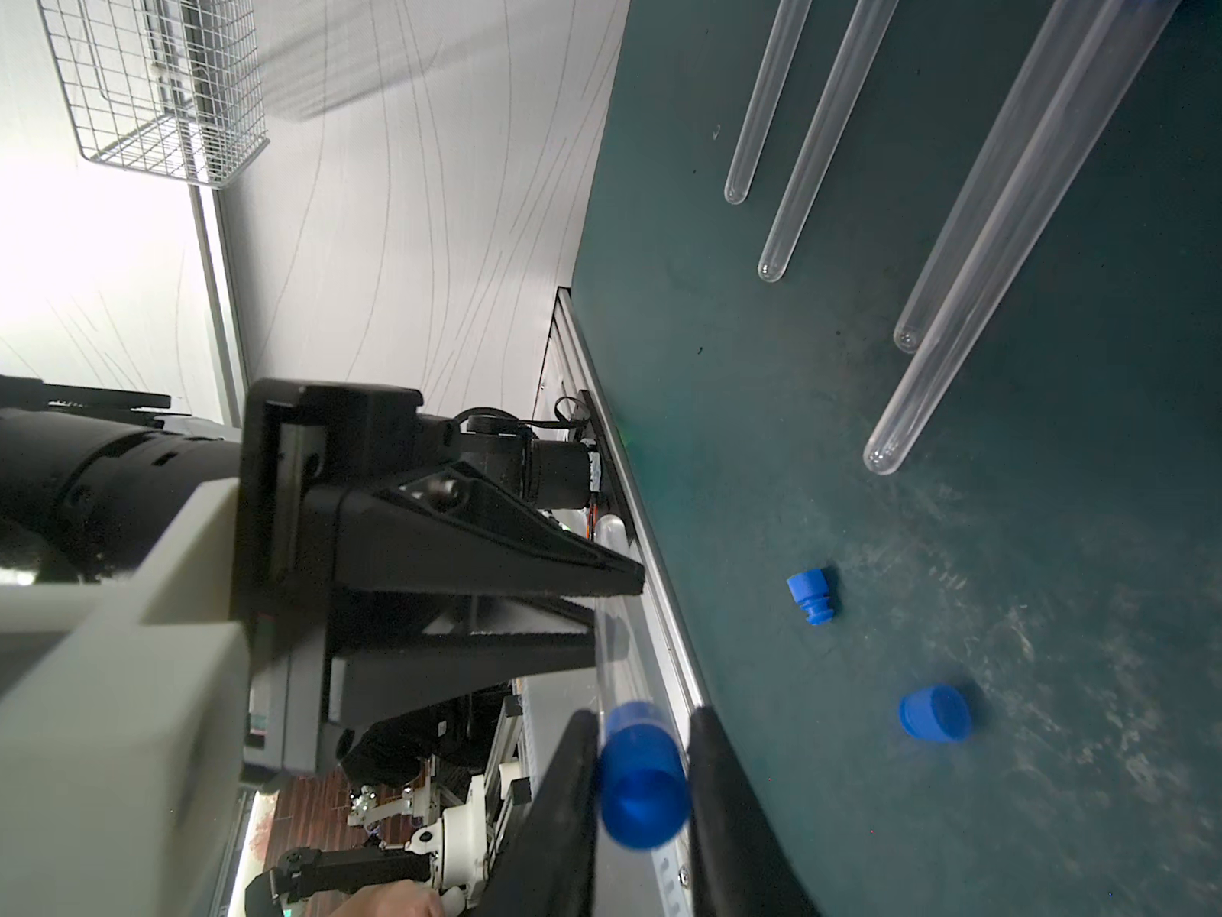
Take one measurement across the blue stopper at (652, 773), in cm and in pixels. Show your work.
Actual size ≈ 1.3 cm
Edge pixels: (599, 781), (684, 769)
Size in pixels = √((684 − 599)² + (781 − 769)²) = 86 px
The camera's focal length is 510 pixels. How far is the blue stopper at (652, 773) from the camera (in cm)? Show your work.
Depth = focal length × actual size / size in pixels = 510 × 1.3 / 86 = 7.7 cm
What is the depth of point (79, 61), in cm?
43.5
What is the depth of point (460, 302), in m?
0.665
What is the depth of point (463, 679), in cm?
13.5
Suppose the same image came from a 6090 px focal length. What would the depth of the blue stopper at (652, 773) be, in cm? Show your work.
Depth = focal length × actual size / size in pixels = 6090 × 1.3 / 86 = 92.1 cm
